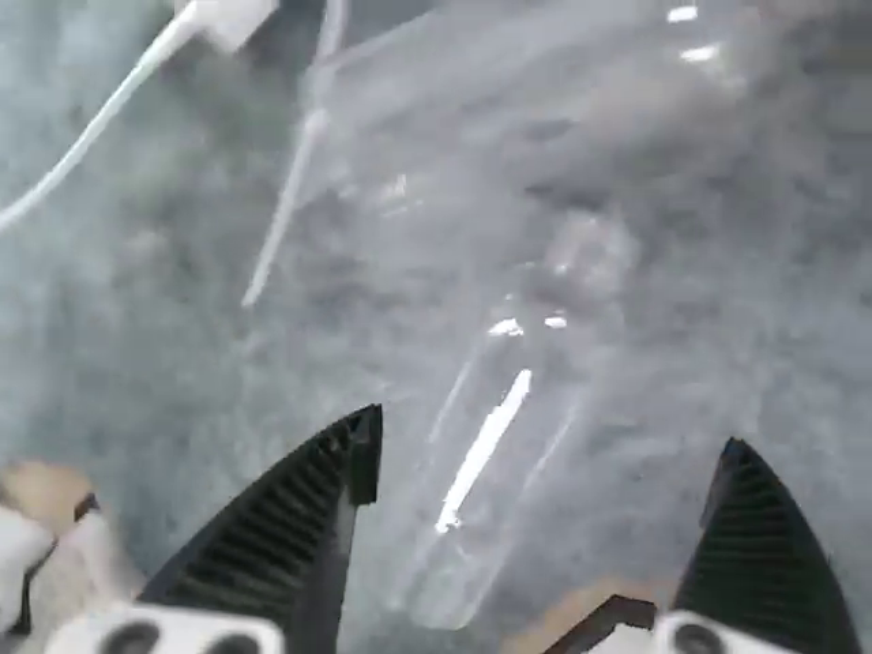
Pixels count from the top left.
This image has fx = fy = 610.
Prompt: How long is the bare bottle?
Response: Around 14.1cm.

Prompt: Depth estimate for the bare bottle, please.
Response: Around 17.9cm.

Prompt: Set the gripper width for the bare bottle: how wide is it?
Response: Around 3.5cm.

